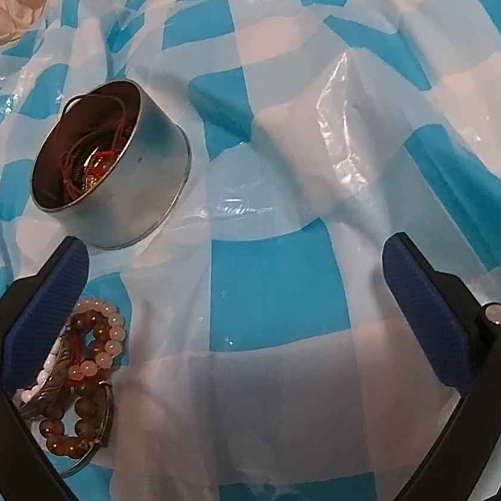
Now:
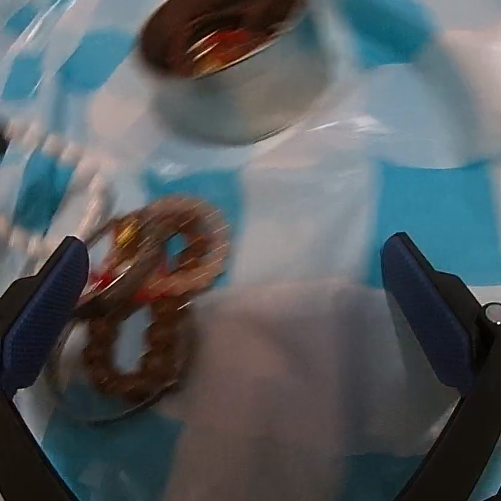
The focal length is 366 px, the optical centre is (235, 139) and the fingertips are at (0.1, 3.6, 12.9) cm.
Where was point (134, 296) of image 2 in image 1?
[63, 382]
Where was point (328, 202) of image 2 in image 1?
[179, 290]
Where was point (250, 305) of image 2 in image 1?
[138, 378]
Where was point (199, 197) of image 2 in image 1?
[99, 296]
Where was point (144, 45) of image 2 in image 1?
[38, 177]
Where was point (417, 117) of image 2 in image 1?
[257, 191]
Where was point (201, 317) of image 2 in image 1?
[110, 391]
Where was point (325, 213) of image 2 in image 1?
[178, 298]
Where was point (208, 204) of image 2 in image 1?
[103, 302]
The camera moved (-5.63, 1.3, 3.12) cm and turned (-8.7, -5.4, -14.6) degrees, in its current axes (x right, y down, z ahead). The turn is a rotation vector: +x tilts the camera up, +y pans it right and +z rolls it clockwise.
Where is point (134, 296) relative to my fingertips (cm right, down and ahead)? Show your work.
Match in image 1: (63, 382)
Lens distortion: too large to triangulate
Depth by eye ≈ 12.9 cm
Right of the camera ≈ -3.9 cm
Down from the camera ≈ 6.1 cm
Offset = (right, down, depth) - fingertips = (-3.9, 6.1, 12.9) - (0.1, 3.6, 12.9) = (-4.0, 2.5, 0.0) cm
Between the fingers? no
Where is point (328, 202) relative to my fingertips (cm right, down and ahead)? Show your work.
Match in image 1: (179, 290)
Lens distortion: significant, but it mostly cancels in the depth
Without the rotation = (179, 290) rotated by (8.7, 5.4, 14.6) degrees = (188, 214)
Shift in x = 188 - 328 = -140 px
Pixels from centre = 188 - 235 = -47 px
Depth = (focal length · move right - pixels from centre · move ahead) / shift = (366 · (-5.63) - (-47) · 3.12) / (-140) = (-2060.58 - (-146.64)) / (-140) = -1913.94 / (-140) = 13.7 cm
Right of the camera ≈ 3.6 cm
Down from the camera ≈ 2.4 cm
Offset = (right, down, depth) - fingertips = (3.6, 2.4, 13.7) - (0.1, 3.6, 12.9) = (3.5, -1.2, 0.8) cm
Between the fingers? maybe
